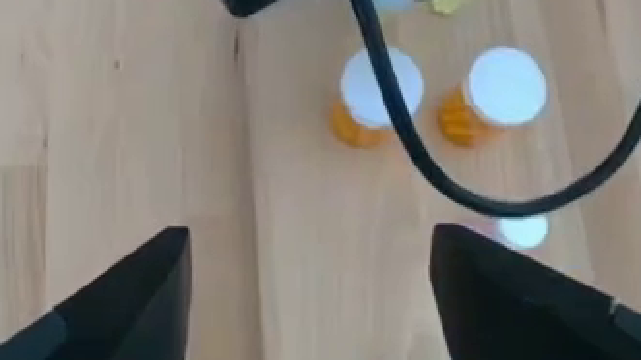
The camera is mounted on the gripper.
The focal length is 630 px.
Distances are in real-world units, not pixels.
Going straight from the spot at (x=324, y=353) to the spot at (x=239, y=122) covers 17.0 cm.
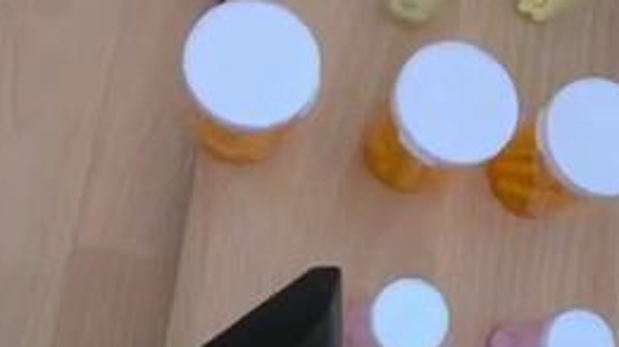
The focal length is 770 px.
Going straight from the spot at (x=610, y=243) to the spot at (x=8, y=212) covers 26.3 cm.
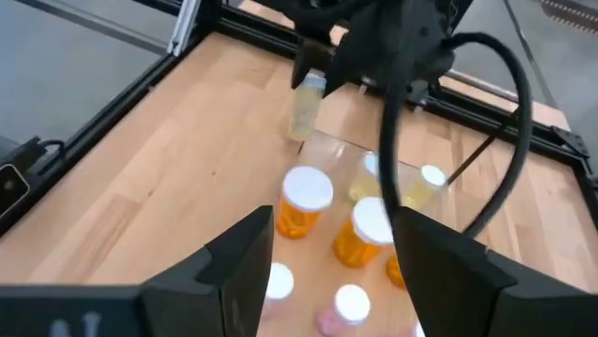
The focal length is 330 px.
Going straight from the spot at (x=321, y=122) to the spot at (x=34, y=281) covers 39.4 cm.
